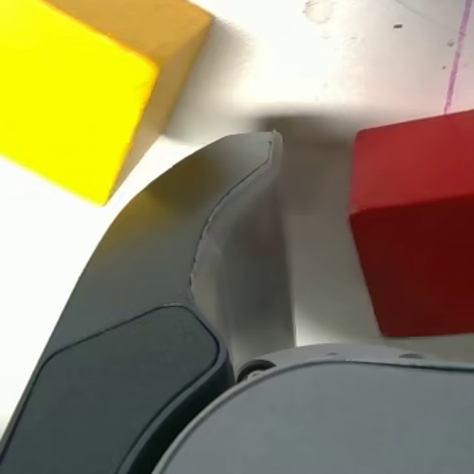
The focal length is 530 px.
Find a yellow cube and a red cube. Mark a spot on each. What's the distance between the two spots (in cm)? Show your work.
Yellow cube: at (78, 50), depth ≈ 10.3 cm
Red cube: at (449, 218), depth ≈ 10.5 cm
Difference across the image ≈ 8.0 cm
Depth difference = 10.5 − 10.3 = 0.2 cm
Total distance = √(difference across the image² + depth difference²) = √(8.0² + 0.2²) = 8.0 cm
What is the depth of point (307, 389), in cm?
5.9
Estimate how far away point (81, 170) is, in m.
0.12
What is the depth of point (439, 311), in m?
0.12
